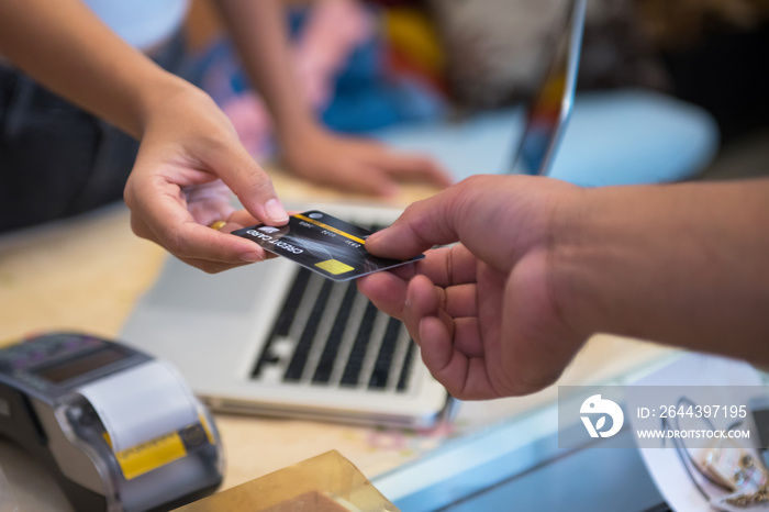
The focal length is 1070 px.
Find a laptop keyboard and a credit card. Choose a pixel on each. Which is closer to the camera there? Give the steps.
Laptop keyboard: pixel (335, 340), depth ≈ 69.6 cm
Credit card: pixel (323, 245), depth ≈ 55.9 cm
Depths: 55.9 < 69.6
Closer: credit card
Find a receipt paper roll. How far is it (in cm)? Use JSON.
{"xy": [142, 403], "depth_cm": 56.4}
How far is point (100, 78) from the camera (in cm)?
63.3
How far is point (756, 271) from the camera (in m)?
0.447
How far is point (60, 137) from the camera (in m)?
0.878
